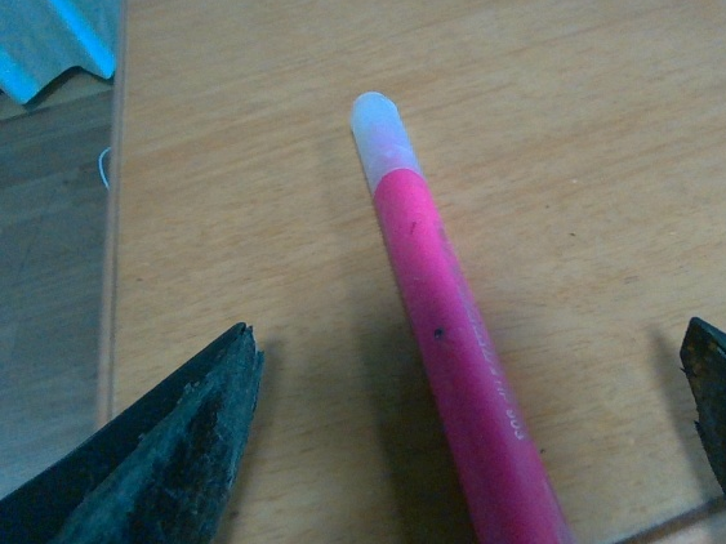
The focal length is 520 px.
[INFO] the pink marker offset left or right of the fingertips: 0.008 m to the right
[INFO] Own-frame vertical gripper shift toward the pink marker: down
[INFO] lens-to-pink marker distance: 0.087 m
